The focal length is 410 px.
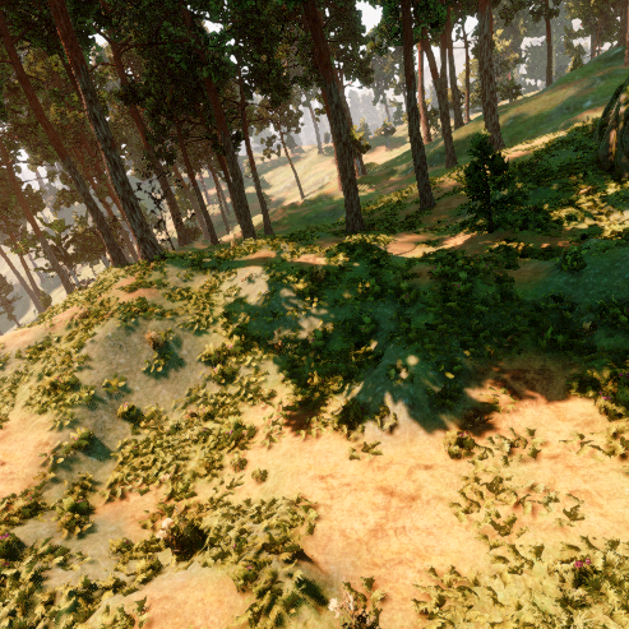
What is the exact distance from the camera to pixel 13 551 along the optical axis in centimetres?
756

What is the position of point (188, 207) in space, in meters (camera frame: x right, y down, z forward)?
(-22.62, -19.04, 70.98)

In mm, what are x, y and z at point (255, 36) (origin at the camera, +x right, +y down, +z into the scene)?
(-4816, -22343, 32418)

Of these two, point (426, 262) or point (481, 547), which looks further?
point (426, 262)

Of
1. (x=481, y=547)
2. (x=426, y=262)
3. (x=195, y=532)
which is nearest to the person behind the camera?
(x=481, y=547)

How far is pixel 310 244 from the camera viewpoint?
19683mm

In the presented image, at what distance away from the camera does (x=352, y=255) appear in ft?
49.6

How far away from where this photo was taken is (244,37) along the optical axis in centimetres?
3538

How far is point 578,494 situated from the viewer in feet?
22.1

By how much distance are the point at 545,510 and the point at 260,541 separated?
4521 mm

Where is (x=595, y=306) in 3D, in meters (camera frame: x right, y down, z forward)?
(6.38, -0.18, 9.80)

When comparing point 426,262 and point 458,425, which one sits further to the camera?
point 426,262

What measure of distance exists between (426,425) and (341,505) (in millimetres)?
2465

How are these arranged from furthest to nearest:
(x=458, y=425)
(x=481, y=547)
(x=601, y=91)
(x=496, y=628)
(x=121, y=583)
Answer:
(x=601, y=91)
(x=458, y=425)
(x=121, y=583)
(x=481, y=547)
(x=496, y=628)

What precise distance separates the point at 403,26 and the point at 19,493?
23.8 metres

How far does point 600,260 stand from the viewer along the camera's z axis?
34.0 feet

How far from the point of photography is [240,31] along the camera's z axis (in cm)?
3252

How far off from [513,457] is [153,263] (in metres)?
15.2

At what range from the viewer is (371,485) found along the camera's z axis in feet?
26.2

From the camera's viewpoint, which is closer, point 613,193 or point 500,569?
point 500,569

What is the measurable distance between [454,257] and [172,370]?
33.5 feet

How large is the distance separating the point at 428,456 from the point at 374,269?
24.2 ft

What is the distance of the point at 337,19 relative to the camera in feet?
169
